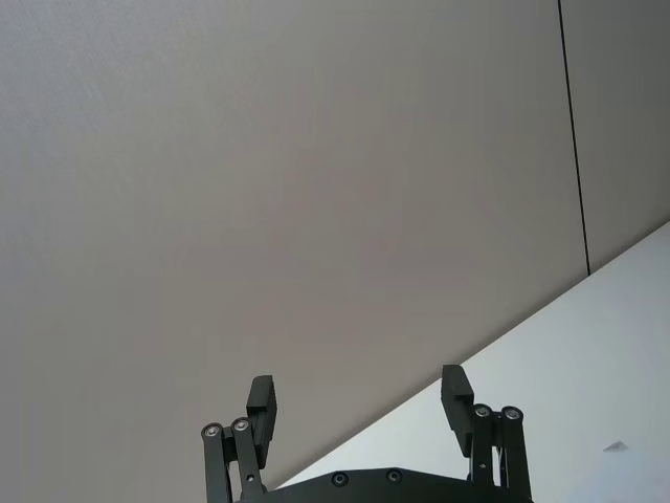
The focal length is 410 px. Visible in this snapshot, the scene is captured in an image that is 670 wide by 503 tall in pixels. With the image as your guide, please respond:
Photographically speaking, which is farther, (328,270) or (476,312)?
(476,312)

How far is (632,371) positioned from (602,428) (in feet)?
0.272

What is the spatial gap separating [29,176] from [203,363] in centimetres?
17.2

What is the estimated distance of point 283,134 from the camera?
1.070 feet

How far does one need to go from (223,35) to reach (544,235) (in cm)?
41.5

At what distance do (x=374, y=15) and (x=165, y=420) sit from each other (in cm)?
37.0

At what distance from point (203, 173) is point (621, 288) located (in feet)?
1.631

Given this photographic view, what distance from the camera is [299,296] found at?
350 millimetres

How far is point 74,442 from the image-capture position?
11.07 inches

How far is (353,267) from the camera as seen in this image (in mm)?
372

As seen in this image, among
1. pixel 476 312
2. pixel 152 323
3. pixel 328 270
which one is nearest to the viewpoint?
pixel 152 323

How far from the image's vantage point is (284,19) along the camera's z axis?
1.035ft

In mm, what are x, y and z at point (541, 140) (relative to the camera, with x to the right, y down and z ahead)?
(237, -121, 475)

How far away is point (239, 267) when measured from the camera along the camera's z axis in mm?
322

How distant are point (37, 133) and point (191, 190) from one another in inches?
3.78

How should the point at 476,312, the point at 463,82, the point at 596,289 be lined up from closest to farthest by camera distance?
1. the point at 463,82
2. the point at 476,312
3. the point at 596,289

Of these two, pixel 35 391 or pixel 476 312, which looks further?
pixel 476 312

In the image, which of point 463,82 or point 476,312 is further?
point 476,312

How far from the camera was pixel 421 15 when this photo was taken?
0.376 metres

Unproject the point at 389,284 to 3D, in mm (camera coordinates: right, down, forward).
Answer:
(51, 37, 394)

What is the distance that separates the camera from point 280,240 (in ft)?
1.101

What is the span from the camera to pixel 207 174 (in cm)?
30.2

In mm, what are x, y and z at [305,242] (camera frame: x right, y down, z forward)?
(-26, -2, 347)
